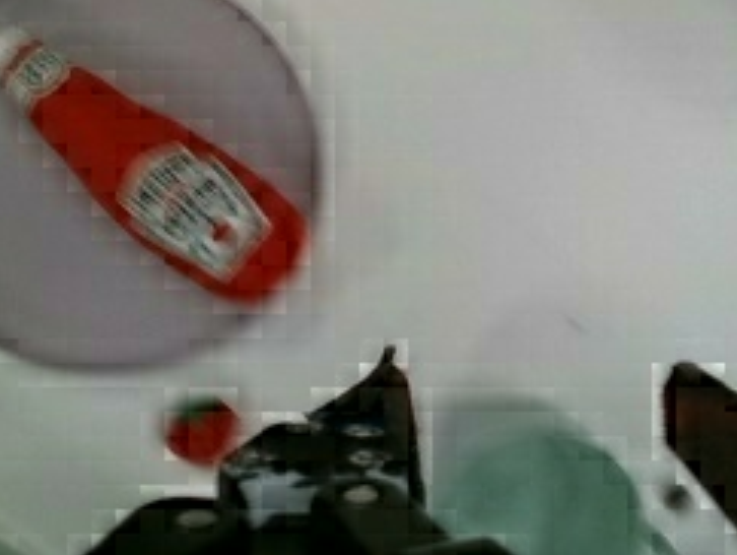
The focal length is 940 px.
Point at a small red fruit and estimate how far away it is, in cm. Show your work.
Location: (202, 428)
Edge pixels: (165, 431), (239, 431)
Apparent size = 239 − 165 = 74 px
Actual size ≈ 4.5 cm
Distance from the camera = focal length × actual size / apparent size = 940 × 4.5 / 74 = 57.2 cm
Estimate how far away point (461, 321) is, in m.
0.587
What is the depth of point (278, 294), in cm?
58.0
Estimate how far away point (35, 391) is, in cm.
58.2
